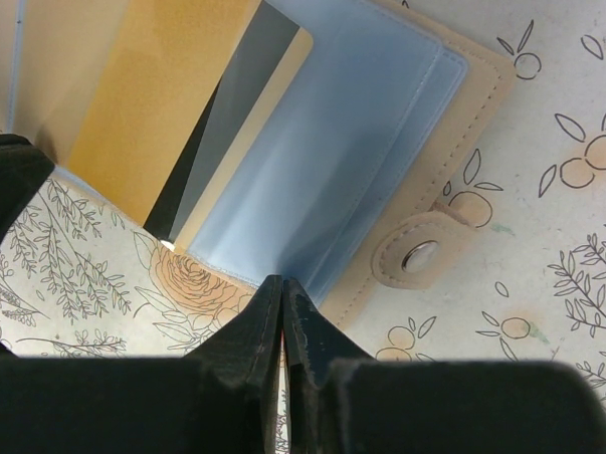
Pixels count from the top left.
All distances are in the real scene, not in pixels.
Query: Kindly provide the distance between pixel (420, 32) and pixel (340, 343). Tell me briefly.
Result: Roughly 8.2 cm in a straight line.
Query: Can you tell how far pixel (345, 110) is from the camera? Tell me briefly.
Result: Roughly 12.4 cm.
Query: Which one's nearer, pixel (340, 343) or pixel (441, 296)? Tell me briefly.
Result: Should be pixel (340, 343).
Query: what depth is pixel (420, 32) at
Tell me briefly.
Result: 11.4 cm or so.
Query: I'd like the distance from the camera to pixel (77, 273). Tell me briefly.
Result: About 18.0 cm from the camera.
